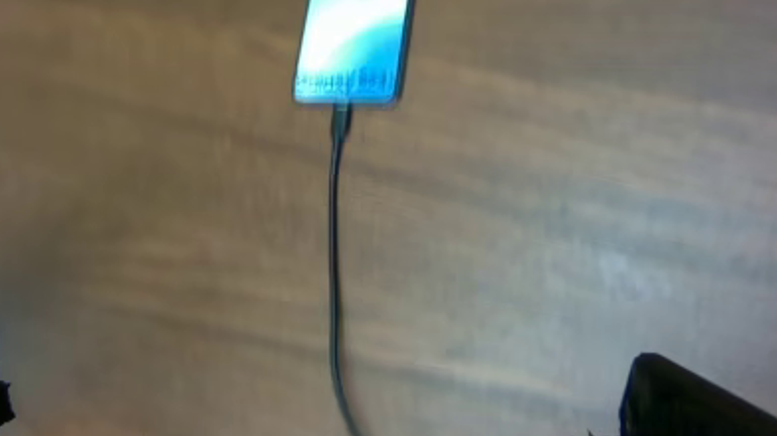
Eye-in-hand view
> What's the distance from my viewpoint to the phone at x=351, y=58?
Estimated at 16.6 inches.
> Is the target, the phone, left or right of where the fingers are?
Right for the phone.
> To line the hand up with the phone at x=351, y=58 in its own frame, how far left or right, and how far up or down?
Move the gripper 0.9 inches right and 2.0 inches down.
